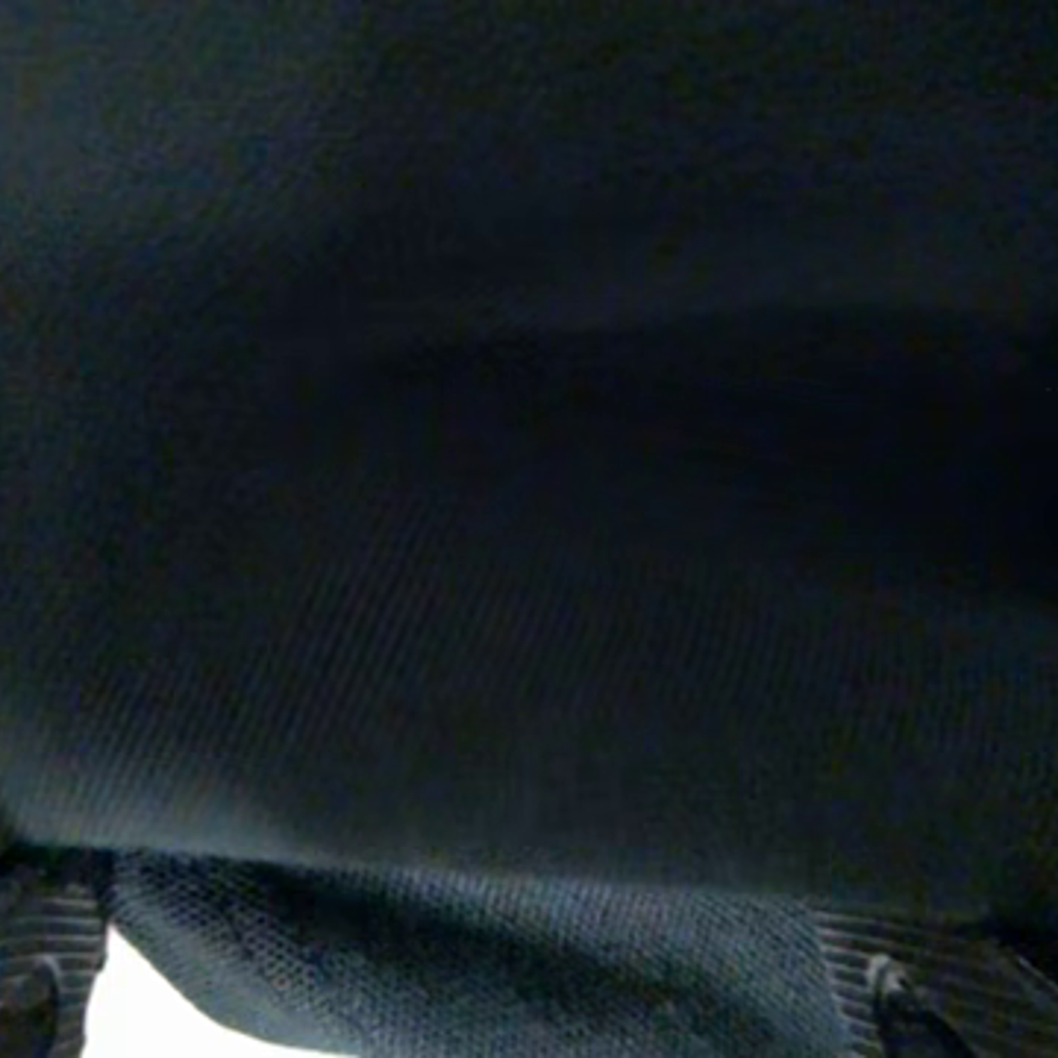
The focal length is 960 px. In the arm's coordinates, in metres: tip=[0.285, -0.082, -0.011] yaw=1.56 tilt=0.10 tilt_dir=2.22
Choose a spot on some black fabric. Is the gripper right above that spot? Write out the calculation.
Black fabric: at (418, 409)
Where the gripper would land: (454, 867)
Gap right in the picture: about -0.002 m
Gap up in the picture: about 0.046 m
Picture right, in the arm's axes = (cos(yaw), sin(yaw)) = (cos(1.56), sin(1.56)) = (0.011, 1.000)
Picture up, in the arm's axes = (-sin(yaw), cos(yaw)) = (-1.000, 0.011)
Move = gap right * picture right + gap up * picture up = -0.002 * (0.011, 1.000) + 0.046 * (-1.000, 0.011) = (-0.046, -0.001) m
New position = tip + move = (0.285, -0.082) + (-0.046, -0.001) = (0.239, -0.083) m
Distance to move = sqrt((-0.046)^2 + (-0.001)^2) = 0.046 m
Lined up (within 0.02 m)? 0.046 >= 0.02, so no
